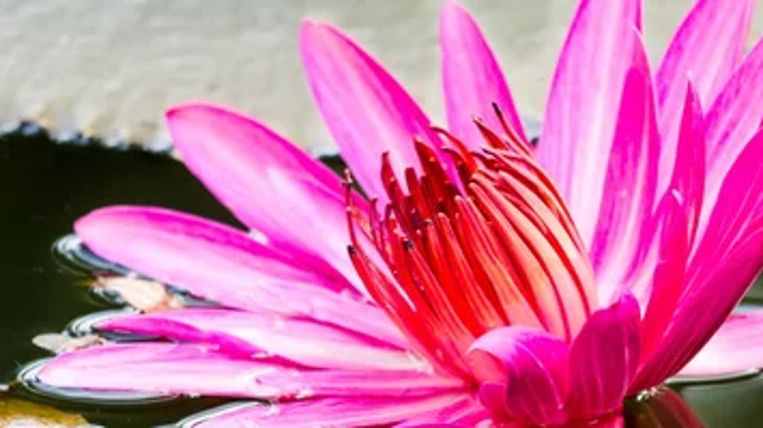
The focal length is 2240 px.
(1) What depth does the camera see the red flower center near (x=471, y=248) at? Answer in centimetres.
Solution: Approx. 38 centimetres
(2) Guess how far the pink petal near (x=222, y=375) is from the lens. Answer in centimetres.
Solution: Approx. 40 centimetres
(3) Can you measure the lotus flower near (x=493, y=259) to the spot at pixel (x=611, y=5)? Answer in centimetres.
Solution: Approx. 7 centimetres
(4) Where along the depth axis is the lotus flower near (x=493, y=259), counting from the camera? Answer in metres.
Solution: Approx. 0.38 metres
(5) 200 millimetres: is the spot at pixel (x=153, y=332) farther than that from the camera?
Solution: Yes
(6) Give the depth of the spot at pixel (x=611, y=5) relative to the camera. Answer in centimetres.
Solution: Approx. 43 centimetres
